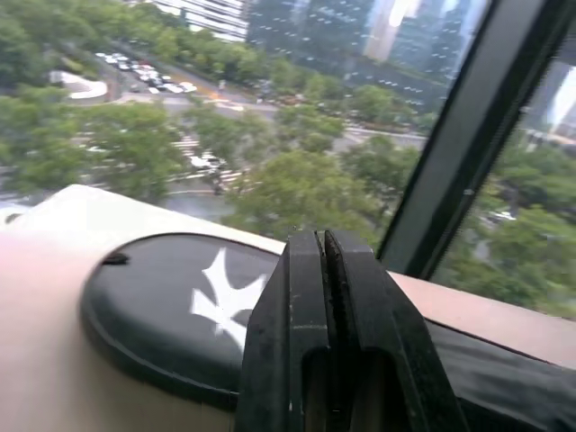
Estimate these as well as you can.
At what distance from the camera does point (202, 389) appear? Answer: Somewhere near 22.7 cm.
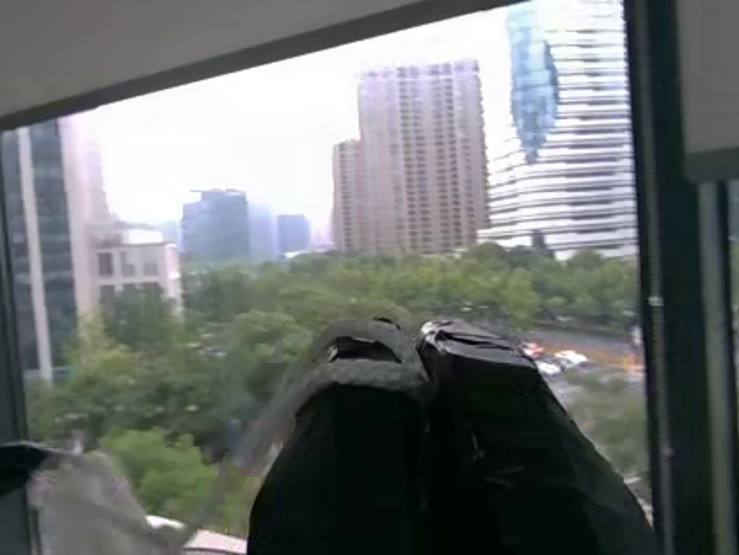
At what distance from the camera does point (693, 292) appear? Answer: Somewhere near 71.6 cm.
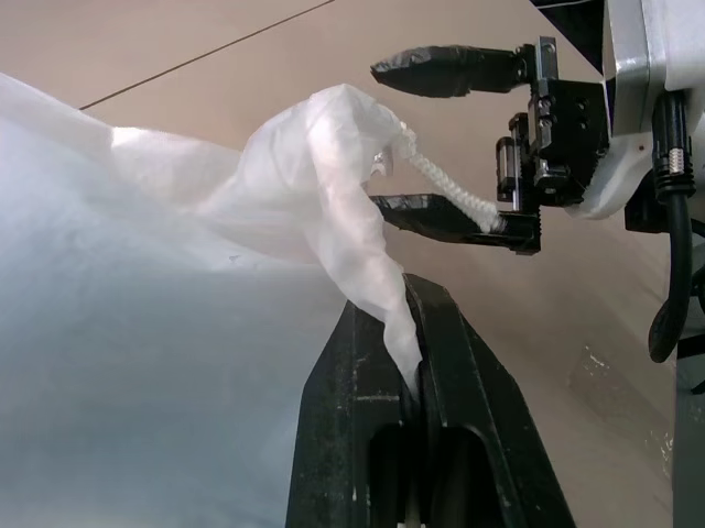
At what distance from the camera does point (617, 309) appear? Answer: Somewhere near 31.8 cm.
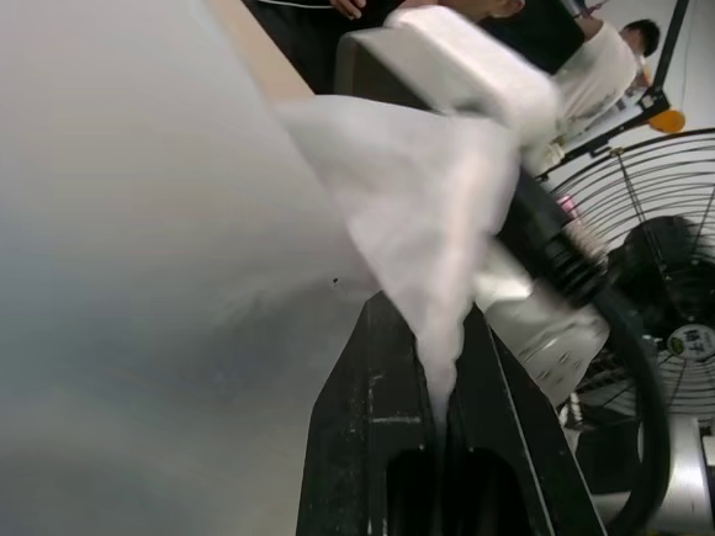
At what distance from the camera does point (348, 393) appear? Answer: Somewhere near 6.3 cm.
